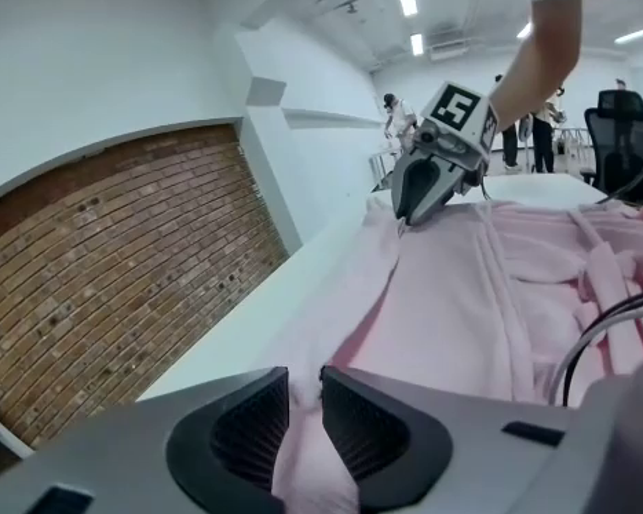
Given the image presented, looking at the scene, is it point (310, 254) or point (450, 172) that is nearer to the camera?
point (450, 172)

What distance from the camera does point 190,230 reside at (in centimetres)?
107.1

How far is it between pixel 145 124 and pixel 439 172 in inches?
49.23

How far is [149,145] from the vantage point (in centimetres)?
85.1

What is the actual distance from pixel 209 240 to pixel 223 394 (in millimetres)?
1299

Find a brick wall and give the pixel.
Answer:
(99,280)

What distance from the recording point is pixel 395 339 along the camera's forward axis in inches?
5.69

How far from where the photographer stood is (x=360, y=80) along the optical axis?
12.913ft

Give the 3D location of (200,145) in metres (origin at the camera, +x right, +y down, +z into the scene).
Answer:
(-0.762, -0.728, 1.126)

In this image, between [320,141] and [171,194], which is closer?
[171,194]

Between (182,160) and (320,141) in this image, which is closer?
(182,160)

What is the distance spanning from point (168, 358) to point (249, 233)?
3.181 feet

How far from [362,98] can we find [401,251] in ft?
16.49

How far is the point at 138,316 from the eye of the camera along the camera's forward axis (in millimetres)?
783

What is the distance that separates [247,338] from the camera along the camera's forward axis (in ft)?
0.64

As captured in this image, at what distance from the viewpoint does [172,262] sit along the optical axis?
96.9cm

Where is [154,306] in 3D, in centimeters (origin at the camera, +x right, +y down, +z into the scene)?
(-85.0, 24.8, 86.0)

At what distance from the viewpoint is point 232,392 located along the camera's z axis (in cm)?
6.5
